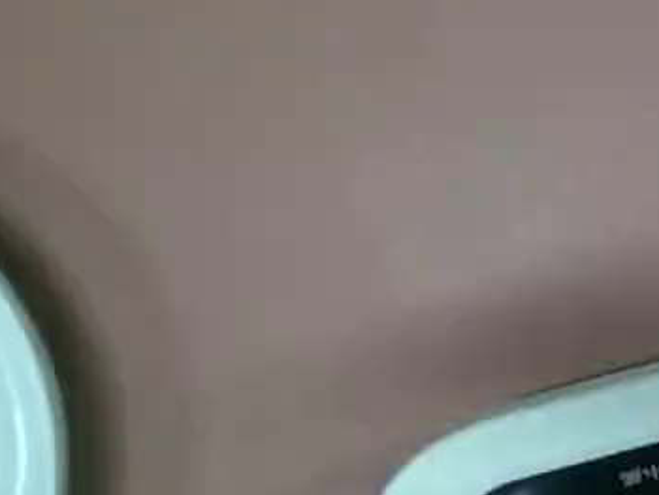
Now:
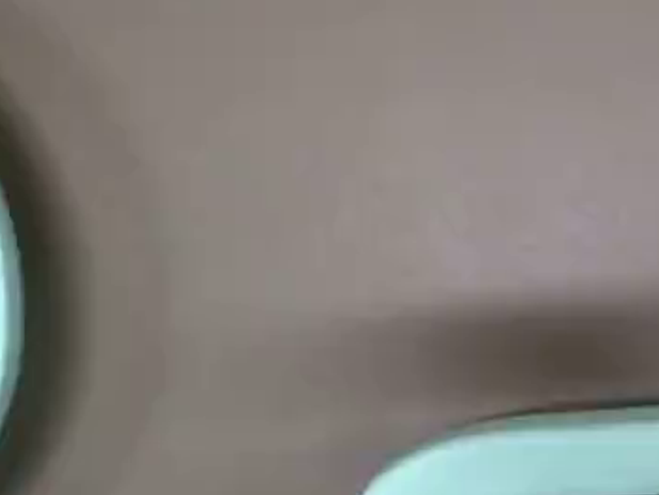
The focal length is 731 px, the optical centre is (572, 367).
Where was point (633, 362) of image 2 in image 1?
[607, 336]
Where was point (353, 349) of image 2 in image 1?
[356, 373]
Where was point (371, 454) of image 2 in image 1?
[391, 463]
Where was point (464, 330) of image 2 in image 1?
[450, 337]
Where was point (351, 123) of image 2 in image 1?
[315, 174]
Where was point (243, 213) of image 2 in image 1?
[238, 272]
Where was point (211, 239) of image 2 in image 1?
[215, 301]
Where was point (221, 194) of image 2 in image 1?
[215, 259]
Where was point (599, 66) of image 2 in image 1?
[523, 78]
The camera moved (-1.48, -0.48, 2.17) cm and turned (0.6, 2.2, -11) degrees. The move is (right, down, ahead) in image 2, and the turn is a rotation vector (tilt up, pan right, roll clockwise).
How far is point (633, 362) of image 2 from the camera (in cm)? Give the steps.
Same point in image 1: (607, 336)
Lens distortion: small
Corrected for the turn = (607, 336) rotated by (-0.6, -2.2, 11) degrees = (584, 348)
Disparity in x = 584 - 633 = -49 px
Pixels from centre = 584 - 572 = 12 px
Depth = (focal length × move right - pixels from centre × move ahead) / disparity = (731 × (-1.48) - 12 × 2.17) / (-49) = (-1081.88 - 26.04) / (-49) = -1107.92 / (-49) = 22.6 cm
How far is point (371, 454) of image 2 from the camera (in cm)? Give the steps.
Same point in image 1: (391, 463)
Lens distortion: small
Corrected for the turn = (391, 463) rotated by (-0.6, -2.2, 11) degrees = (345, 432)
Disparity in x = 345 - 371 = -26 px
Pixels from centre = 345 - 572 = -227 px
Depth = (focal length × move right - pixels from centre × move ahead) / disparity = (731 × (-1.48) - (-227) × 2.17) / (-26) = (-1081.88 - (-492.59)) / (-26) = -589.29 / (-26) = 22.7 cm
